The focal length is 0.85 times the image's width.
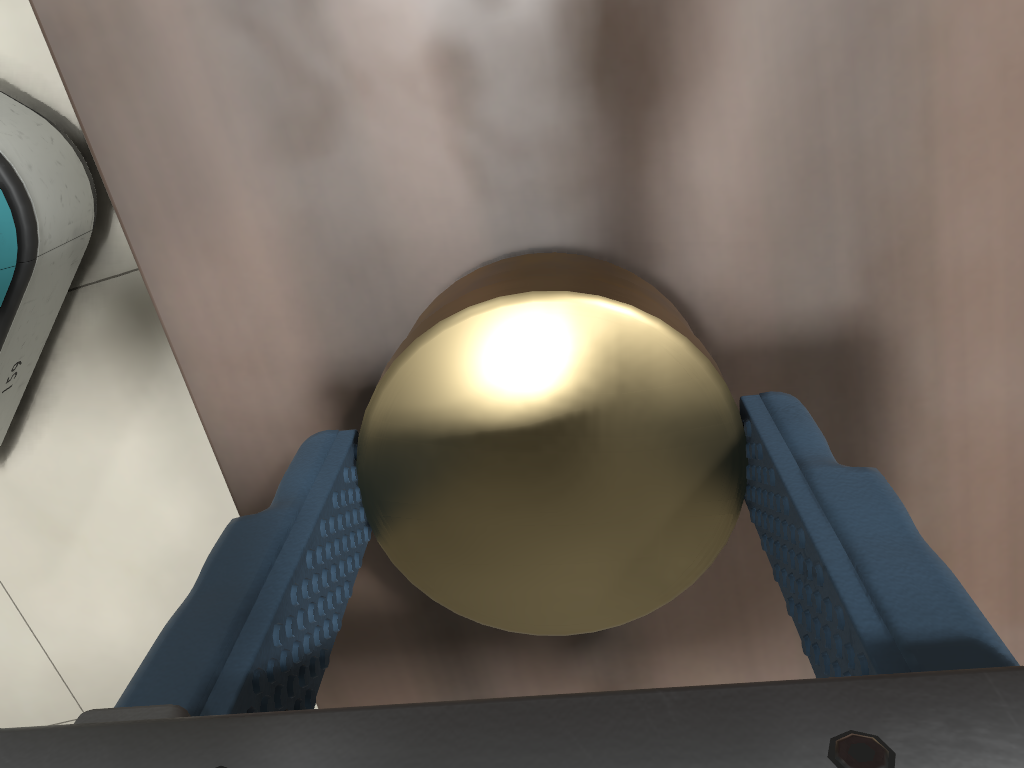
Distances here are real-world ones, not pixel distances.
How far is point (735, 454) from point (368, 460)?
64mm

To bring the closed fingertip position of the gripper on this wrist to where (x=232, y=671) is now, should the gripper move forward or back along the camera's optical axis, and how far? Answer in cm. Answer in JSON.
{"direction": "back", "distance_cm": 6.1}

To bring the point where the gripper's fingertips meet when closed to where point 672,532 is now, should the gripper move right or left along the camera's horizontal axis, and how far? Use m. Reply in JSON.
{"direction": "right", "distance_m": 0.022}

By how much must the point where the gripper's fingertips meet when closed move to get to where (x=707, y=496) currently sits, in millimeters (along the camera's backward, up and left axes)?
(10, -6, -27)

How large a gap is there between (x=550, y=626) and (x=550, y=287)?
0.066 meters

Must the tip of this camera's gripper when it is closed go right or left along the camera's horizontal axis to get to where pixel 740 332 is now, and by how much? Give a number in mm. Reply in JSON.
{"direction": "right", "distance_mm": 40}

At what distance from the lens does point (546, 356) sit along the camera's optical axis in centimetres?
14.4

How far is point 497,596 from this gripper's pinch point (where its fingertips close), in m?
0.028

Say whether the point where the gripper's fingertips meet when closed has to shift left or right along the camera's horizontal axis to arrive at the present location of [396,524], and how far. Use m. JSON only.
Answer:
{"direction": "left", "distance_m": 0.028}

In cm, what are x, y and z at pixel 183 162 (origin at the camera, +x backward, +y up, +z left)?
(-17.2, 4.4, 6.5)

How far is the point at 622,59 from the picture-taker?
0.531 feet

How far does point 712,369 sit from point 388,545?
0.217 feet

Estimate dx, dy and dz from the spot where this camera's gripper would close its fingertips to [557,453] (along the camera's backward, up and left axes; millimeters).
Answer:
(12, 2, -1)

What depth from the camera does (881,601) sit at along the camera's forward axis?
3.92 inches

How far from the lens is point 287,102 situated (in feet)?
0.548

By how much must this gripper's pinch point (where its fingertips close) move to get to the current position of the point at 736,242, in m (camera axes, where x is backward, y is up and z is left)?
(-0.012, 0.042, -0.038)

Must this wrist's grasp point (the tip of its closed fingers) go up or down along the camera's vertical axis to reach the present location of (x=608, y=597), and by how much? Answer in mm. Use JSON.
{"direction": "down", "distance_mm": 26}

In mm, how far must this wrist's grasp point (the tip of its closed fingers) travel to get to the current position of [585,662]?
79

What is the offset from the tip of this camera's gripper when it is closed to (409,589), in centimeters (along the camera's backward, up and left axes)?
(-4.8, -3.6, 3.2)

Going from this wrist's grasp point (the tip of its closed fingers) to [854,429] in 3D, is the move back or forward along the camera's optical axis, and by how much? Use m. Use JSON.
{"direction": "forward", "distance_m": 0.027}
